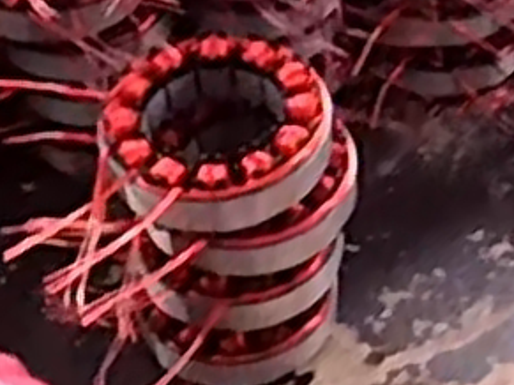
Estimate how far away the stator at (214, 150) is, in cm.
45.5
